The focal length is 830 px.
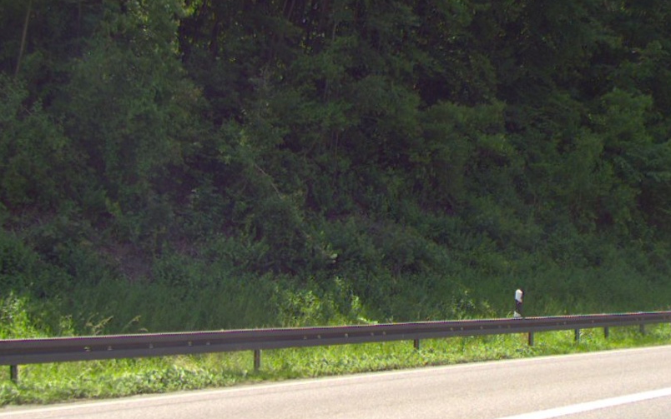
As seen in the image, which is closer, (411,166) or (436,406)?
(436,406)

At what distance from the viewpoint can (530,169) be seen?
117ft

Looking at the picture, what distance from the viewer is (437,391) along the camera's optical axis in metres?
11.1

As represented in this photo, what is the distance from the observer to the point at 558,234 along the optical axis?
32.6 meters

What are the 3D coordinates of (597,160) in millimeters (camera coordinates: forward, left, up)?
(39254, -11701, 2061)

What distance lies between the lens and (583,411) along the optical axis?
970 centimetres

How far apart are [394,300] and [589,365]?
6503mm

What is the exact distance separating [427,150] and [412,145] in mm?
547

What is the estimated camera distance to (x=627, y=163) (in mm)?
36416

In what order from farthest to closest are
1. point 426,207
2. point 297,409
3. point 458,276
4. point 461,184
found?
point 461,184
point 426,207
point 458,276
point 297,409

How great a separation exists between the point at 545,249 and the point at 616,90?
15342mm

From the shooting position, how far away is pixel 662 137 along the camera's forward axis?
45.5 meters

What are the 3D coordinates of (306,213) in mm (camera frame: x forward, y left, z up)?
(24375, 876, -131)

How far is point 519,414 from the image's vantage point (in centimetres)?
928

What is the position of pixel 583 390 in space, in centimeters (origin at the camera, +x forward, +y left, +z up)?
(1166, -338, -240)

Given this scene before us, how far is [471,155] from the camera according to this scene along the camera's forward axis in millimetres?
36008

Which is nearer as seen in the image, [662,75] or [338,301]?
[338,301]

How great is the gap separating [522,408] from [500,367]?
475 cm

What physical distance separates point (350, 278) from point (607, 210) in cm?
2240

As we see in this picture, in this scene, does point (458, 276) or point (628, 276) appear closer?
point (458, 276)

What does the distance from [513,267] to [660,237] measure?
52.8 ft

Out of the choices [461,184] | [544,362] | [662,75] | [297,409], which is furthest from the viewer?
[662,75]

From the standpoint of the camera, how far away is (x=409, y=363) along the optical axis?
14318mm
